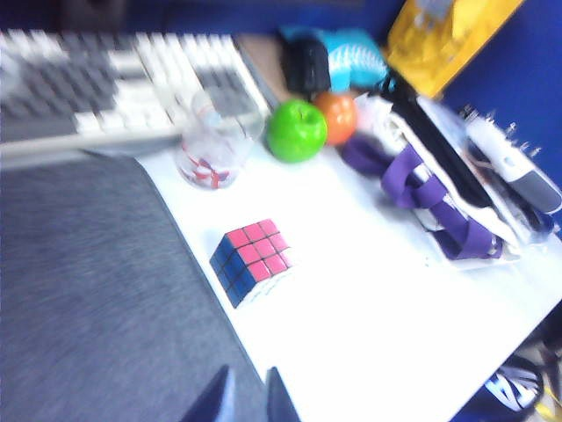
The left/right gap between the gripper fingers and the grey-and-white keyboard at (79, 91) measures 20.6 cm to the left.
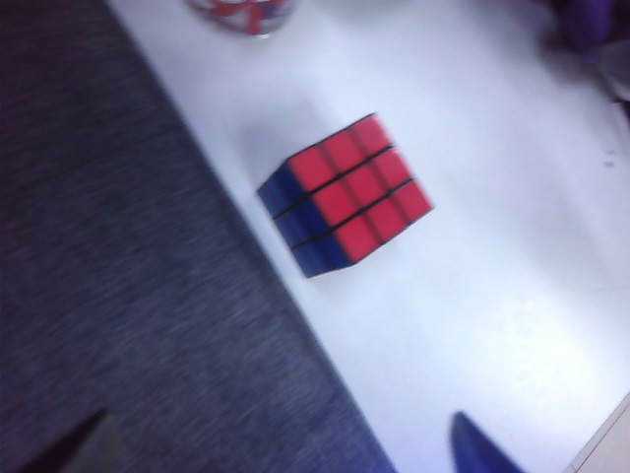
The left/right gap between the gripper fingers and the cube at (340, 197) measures 1.6 cm to the right.
